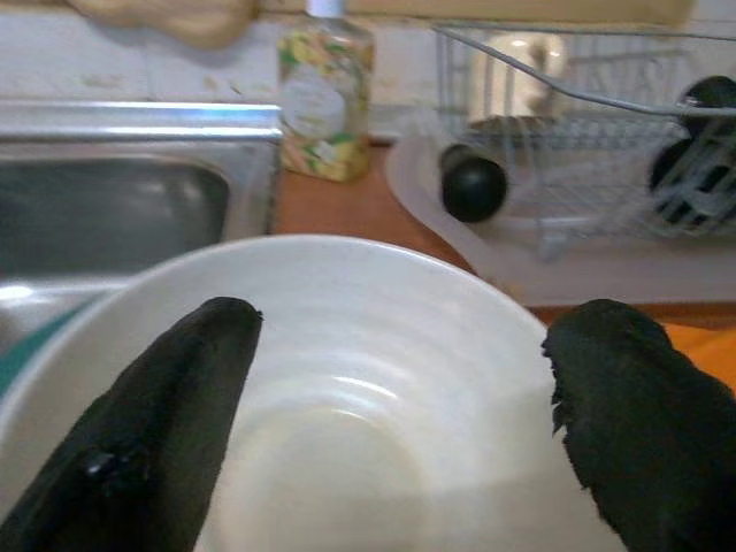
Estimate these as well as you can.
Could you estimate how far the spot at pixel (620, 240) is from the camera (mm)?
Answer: 322 mm.
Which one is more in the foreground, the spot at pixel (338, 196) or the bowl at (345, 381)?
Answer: The bowl at (345, 381).
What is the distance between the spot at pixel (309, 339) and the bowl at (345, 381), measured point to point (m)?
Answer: 0.02 m.
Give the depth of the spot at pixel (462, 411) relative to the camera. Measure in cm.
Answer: 16 cm.
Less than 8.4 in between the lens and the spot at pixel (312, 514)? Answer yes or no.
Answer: Yes.
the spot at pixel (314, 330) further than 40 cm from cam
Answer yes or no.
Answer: No.
